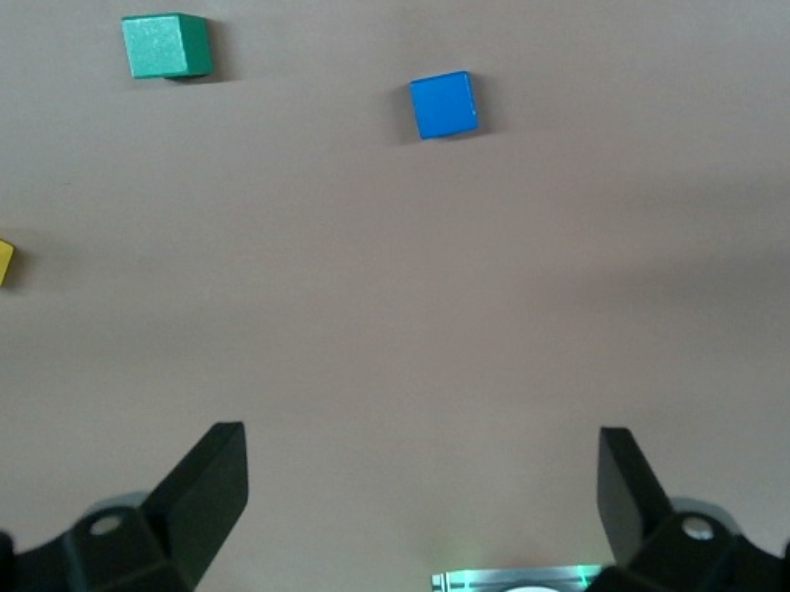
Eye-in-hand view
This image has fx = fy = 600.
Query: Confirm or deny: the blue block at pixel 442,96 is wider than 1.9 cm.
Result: Yes
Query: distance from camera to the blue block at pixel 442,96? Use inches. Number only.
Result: 19.2
